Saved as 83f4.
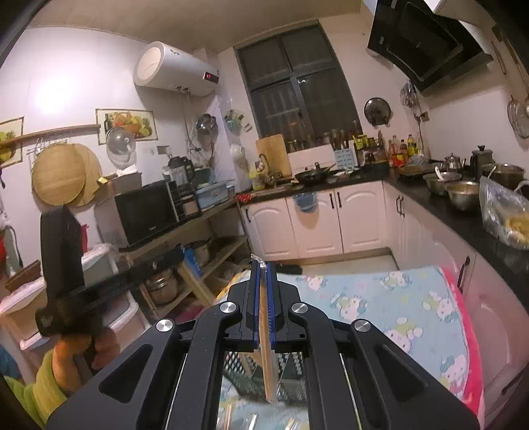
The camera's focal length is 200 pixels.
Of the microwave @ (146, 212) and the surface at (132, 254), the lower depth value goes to the surface at (132, 254).
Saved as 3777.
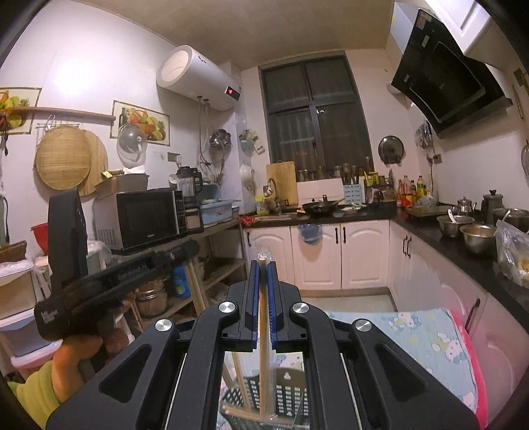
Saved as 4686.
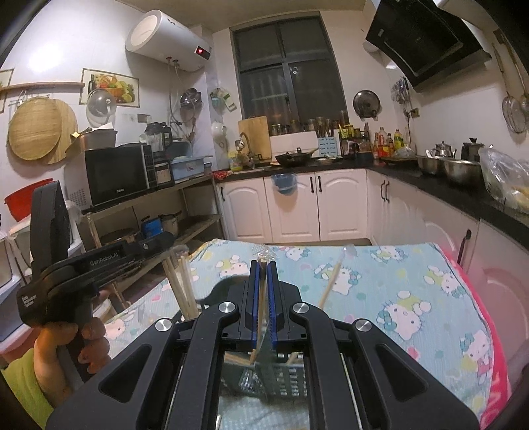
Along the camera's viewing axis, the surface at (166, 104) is 152.3 cm out.
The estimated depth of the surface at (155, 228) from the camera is 102.3 cm.
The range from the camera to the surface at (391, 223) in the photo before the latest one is 132.2 cm.
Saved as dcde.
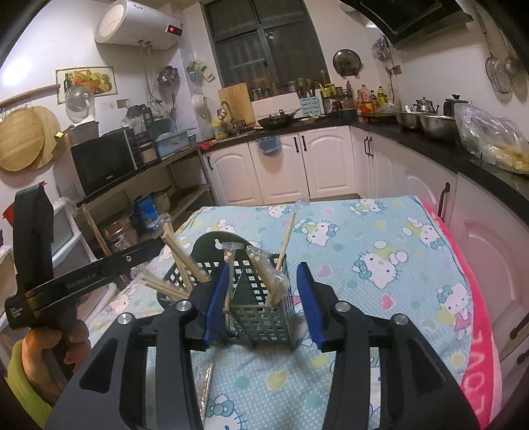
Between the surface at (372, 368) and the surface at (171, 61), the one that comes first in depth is the surface at (372, 368).
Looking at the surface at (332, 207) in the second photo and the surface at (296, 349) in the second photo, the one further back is the surface at (332, 207) in the second photo.
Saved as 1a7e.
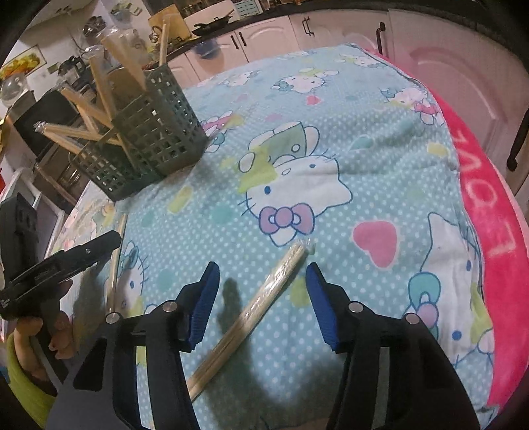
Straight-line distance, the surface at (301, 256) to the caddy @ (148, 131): 19.7 cm.
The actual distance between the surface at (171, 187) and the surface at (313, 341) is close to 20.7 cm.
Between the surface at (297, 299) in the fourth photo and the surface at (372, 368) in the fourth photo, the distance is 17.7 cm.
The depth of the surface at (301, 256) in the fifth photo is 12.5 cm.
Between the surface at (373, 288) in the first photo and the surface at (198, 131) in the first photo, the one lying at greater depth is the surface at (198, 131) in the first photo.
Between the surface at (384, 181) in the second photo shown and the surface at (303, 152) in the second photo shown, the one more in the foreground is the surface at (384, 181) in the second photo shown.
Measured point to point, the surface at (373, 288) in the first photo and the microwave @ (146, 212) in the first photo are 108.1 cm apart.
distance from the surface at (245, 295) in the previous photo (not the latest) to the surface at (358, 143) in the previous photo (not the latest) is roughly 133.3 cm
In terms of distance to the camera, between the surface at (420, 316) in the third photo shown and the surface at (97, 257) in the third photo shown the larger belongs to the surface at (420, 316) in the third photo shown.
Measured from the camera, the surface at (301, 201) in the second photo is 212.8 cm away.
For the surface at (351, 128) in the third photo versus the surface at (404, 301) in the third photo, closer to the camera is the surface at (404, 301) in the third photo.
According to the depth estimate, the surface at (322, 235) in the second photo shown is 156.1 cm from the camera.
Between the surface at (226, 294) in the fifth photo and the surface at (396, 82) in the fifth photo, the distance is 34.4 cm.
